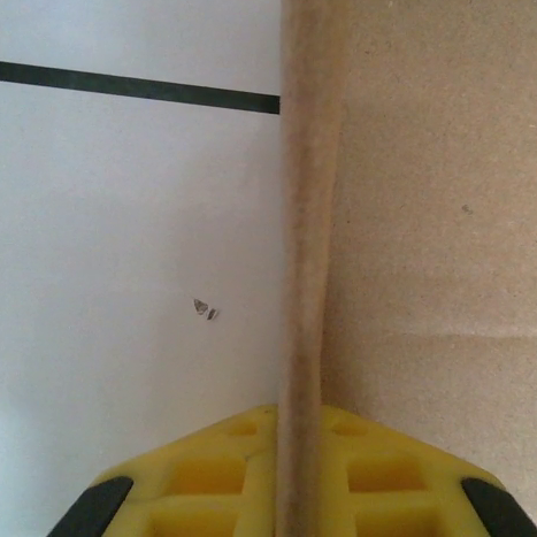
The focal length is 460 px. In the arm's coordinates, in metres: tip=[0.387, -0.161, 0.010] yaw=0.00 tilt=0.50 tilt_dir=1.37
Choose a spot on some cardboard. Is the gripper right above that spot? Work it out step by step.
Cardboard: at (490, 309)
Spot straight below the gripper: (290, 424)
Error right in the picture ~ 0.044 m
Error up in the picture ~ 0.024 m
Picture right, in the arm's axes = (cos(yaw), sin(yaw)) = (cos(0.00), sin(0.00)) = (1.000, 0.000)
Picture up, in the arm's axes = (-sin(yaw), cos(yaw)) = (0.000, 1.000)
Move = error right * picture right + error up * picture up = 0.044 * (1.000, 0.000) + 0.024 * (0.000, 1.000) = (0.044, 0.024) m
Goal = tip + move = (0.387, -0.161) + (0.044, 0.024) = (0.431, -0.137) m
Distance to move = sqrt(0.044**2 + 0.024**2) = 0.050 m
Lined up (within 0.02 m)? 0.050 >= 0.02, so no
